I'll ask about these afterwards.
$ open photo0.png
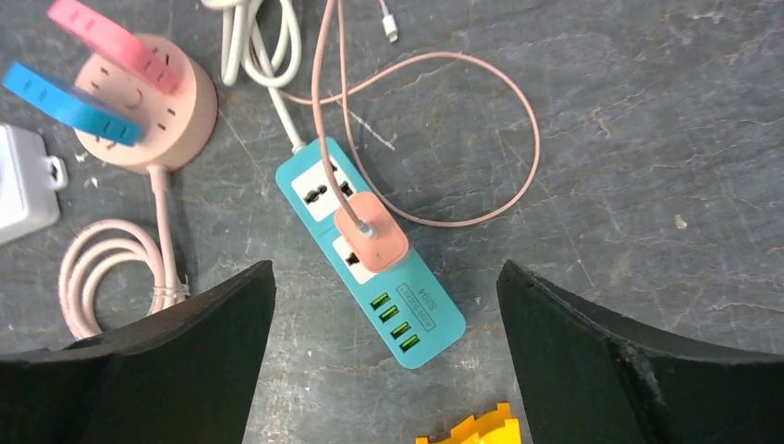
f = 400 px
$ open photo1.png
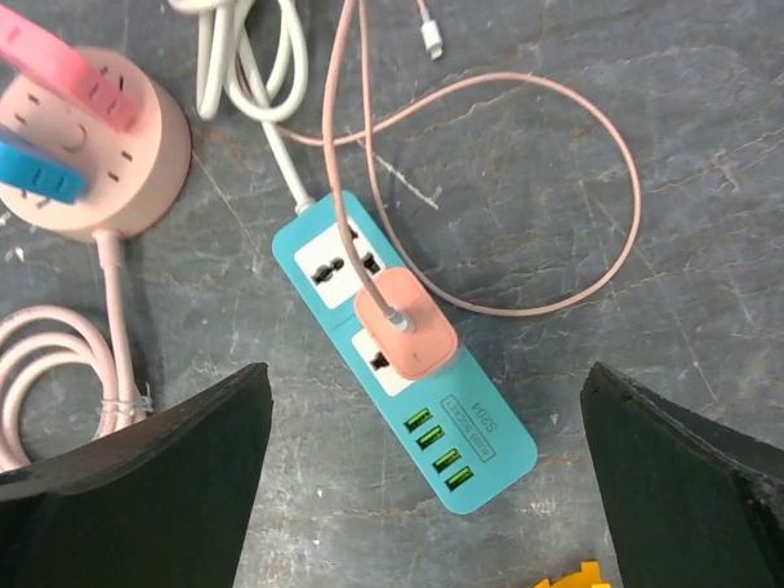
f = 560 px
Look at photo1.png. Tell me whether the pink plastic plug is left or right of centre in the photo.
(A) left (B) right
A

